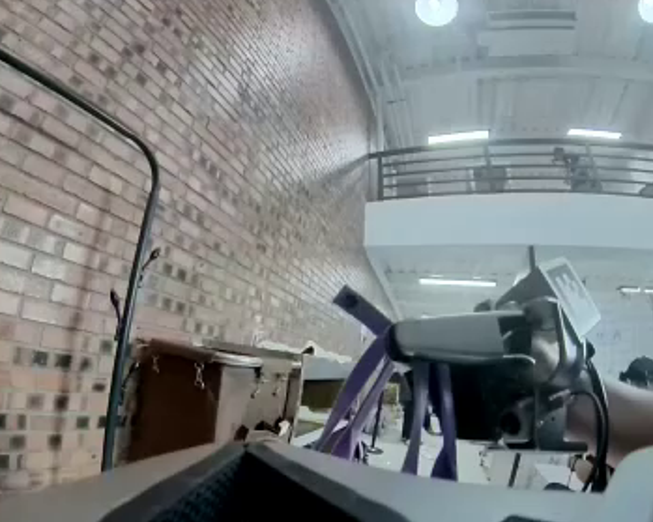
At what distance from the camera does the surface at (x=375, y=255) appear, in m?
Approx. 4.27 m

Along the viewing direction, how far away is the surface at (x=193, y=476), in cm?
Approx. 7 cm

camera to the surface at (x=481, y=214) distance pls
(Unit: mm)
Approx. 3835 mm

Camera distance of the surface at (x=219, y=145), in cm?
Approx. 121 cm

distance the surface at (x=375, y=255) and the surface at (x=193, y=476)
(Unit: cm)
Approx. 428 cm

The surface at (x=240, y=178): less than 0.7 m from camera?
No

